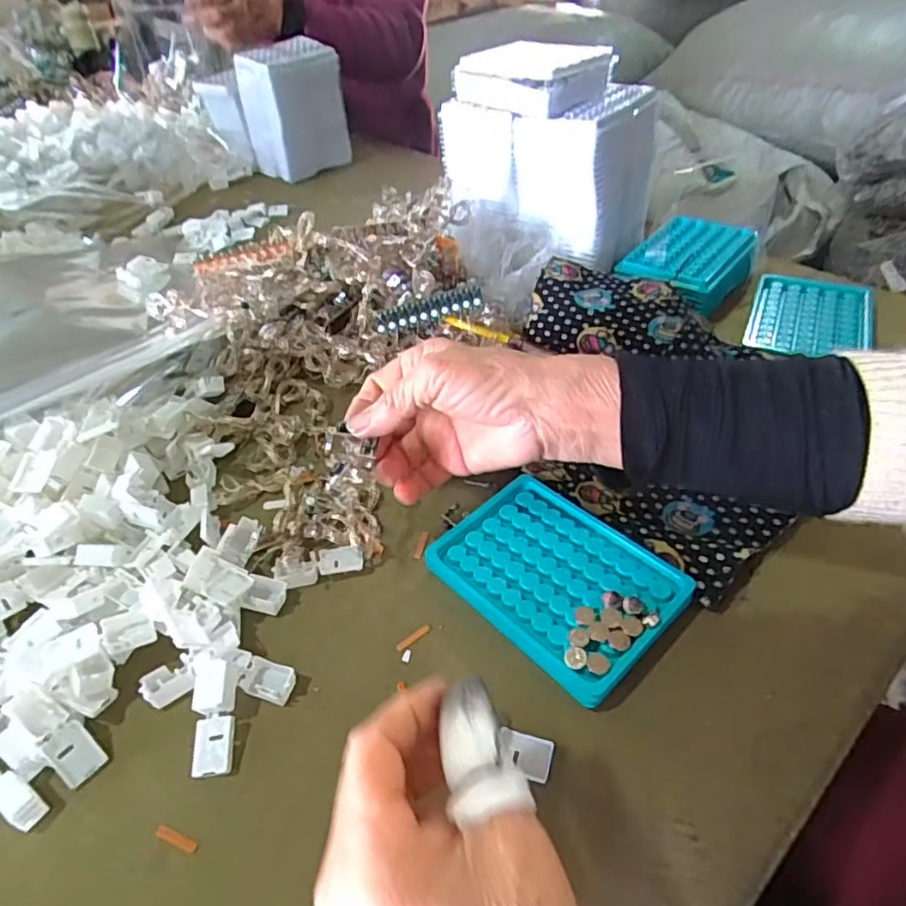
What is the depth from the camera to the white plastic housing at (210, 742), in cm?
30.9
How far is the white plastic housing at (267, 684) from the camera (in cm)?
33.3
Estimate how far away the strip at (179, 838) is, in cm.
28.4
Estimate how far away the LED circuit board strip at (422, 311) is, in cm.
51.6
